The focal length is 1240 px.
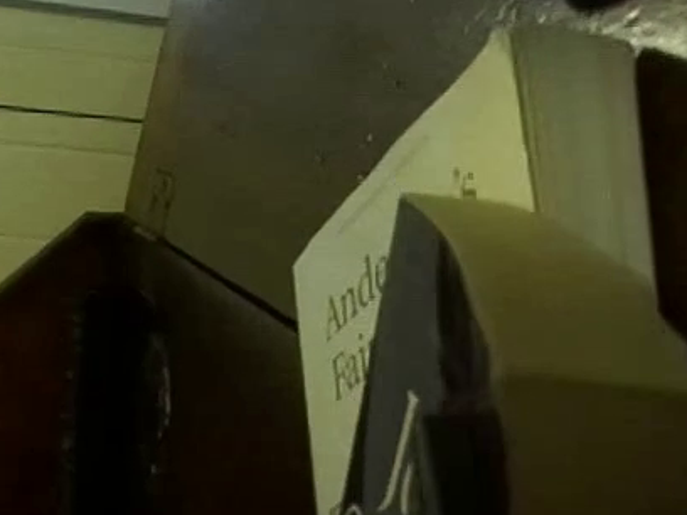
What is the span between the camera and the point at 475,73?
0.259 metres

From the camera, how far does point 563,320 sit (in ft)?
0.517

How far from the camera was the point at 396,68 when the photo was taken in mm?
374

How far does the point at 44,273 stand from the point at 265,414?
292 millimetres

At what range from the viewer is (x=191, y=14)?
638 millimetres

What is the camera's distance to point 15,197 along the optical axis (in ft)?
3.637

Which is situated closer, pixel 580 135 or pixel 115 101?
pixel 580 135

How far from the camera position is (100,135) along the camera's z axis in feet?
3.709

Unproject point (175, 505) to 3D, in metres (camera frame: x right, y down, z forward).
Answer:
(-0.077, 0.114, 0.561)

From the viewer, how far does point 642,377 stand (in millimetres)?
144

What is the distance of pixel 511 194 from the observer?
0.241 meters

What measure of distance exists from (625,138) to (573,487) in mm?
120

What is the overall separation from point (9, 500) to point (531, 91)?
0.545 metres

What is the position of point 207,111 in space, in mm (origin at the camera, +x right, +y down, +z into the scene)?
(-62, -66, 569)

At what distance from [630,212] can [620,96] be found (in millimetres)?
25
